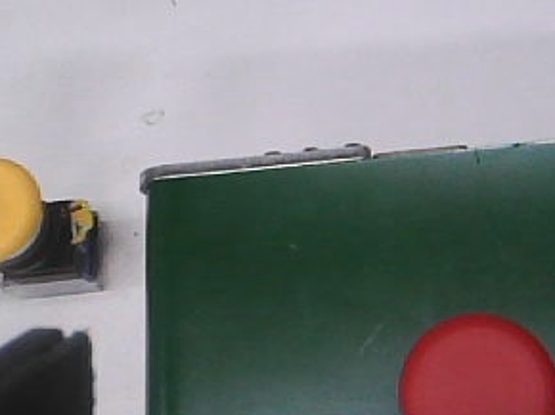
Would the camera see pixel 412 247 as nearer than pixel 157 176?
Yes

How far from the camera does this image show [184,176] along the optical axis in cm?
32.6

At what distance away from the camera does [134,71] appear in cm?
42.1

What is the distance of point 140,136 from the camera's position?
411mm

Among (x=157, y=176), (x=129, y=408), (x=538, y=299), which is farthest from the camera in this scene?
(x=129, y=408)

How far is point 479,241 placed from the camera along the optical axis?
0.303m

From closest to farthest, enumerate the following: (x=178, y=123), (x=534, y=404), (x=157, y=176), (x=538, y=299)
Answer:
(x=534, y=404)
(x=538, y=299)
(x=157, y=176)
(x=178, y=123)

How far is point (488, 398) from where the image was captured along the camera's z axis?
219 millimetres

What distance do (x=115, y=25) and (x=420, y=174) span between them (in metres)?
0.180

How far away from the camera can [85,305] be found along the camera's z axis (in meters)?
0.394

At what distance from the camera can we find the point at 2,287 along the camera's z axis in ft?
1.243

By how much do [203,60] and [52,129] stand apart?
70mm

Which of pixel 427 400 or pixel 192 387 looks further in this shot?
pixel 192 387

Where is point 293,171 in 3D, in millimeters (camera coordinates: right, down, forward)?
(5, -12, 320)

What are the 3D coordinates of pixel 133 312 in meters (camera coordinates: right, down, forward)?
(-0.056, 0.042, 0.390)

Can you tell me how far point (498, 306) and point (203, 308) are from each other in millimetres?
95

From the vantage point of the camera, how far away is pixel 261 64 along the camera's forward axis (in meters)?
0.411

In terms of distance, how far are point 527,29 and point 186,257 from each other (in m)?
0.181

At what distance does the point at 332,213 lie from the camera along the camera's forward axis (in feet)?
1.031

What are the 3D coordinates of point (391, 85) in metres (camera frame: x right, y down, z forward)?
(0.048, -0.052, 0.397)

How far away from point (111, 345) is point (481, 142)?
168 millimetres

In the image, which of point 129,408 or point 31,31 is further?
point 31,31

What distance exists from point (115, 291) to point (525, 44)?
0.198m
